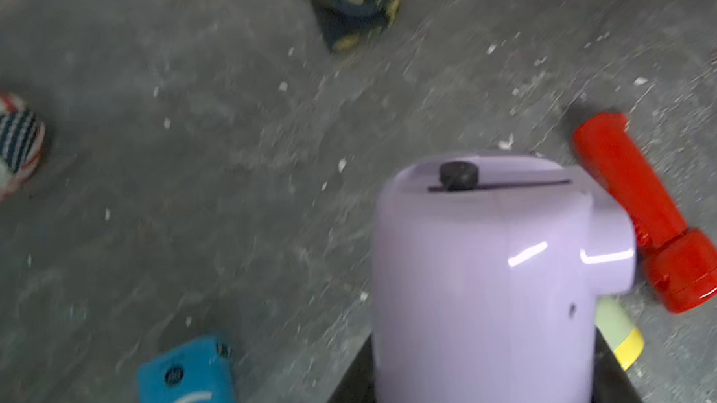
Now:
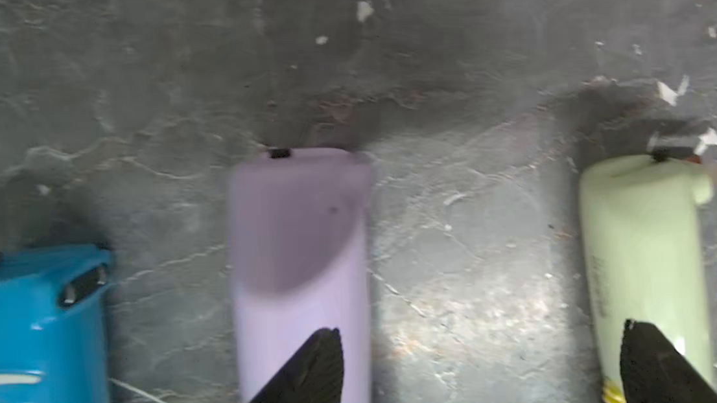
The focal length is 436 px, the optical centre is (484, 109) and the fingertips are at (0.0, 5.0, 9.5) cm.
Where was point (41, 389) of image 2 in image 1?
out of view
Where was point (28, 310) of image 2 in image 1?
[205, 351]
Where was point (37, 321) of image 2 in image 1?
[210, 358]
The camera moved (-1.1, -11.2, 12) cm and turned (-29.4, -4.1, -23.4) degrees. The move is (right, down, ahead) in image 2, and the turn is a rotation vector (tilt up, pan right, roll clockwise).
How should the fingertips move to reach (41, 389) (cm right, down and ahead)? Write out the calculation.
In image 1: out of view, so can't triangulate
Depth by eye ~ 11.7 cm
Right of the camera ~ -11.9 cm
Down from the camera ~ 7.1 cm
Offset = (right, down, depth) - fingertips = (-11.9, 7.1, 11.7) - (0.0, 5.0, 9.5) = (-11.9, 2.1, 2.2) cm
Between the fingers? no
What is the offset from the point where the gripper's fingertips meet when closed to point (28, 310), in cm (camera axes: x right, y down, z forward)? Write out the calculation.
In image 1: (205, 351)
Lens distortion: small
Corrected for the turn = (205, 351) rotated by (29.4, 4.1, 23.4) degrees = (243, 1)
Shift in y = 1 - 310 = -309 px
Pixels from centre = 1 - 109 = -108 px
Depth = (focal length * move down - pixels from centre * move ahead) / shift = (436 * (-11.2) - (-108) * 12) / (-309) = (-4883.2 - (-1296)) / (-309) = -3587.2 / (-309) = 11.6 cm
Right of the camera ~ -12.2 cm
Down from the camera ~ 5.0 cm
Offset = (right, down, depth) - fingertips = (-12.2, 5.0, 11.6) - (0.0, 5.0, 9.5) = (-12.2, 0.0, 2.1) cm
Between the fingers? no
